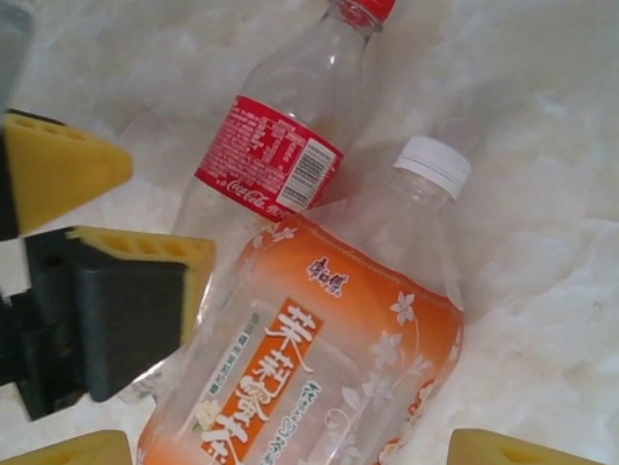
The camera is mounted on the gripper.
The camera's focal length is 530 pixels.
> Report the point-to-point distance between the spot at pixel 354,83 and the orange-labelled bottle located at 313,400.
16.4 centimeters
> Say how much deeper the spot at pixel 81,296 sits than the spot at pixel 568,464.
8.2 centimeters
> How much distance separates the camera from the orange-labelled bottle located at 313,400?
19.7 centimeters
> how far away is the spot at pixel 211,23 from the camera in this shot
35.0 centimeters
